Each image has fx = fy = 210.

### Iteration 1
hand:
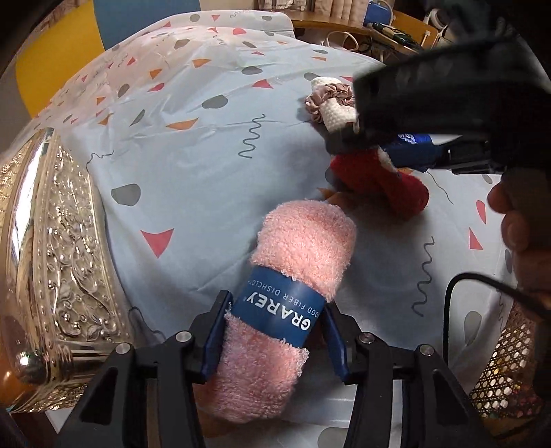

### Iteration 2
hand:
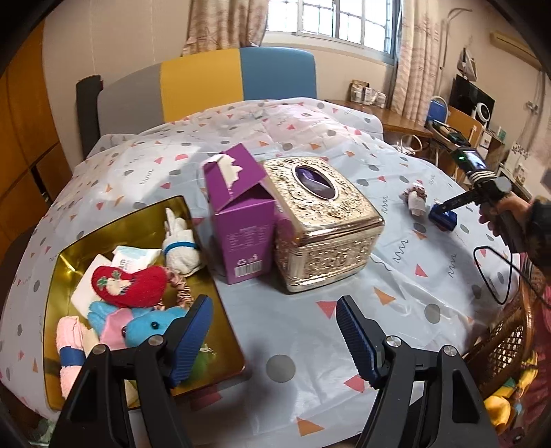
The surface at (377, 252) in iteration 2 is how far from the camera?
12.1 in
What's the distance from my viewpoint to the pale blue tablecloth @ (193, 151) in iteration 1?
6.8 in
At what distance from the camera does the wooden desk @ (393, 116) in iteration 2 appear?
39.2 in
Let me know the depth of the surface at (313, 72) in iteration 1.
9.8 in
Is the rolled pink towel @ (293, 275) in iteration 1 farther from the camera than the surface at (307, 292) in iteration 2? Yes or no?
no
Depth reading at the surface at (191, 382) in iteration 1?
2.4 in
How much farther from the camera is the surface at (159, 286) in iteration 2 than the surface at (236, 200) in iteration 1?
2.1 in
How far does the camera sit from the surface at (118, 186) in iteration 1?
6.0 in
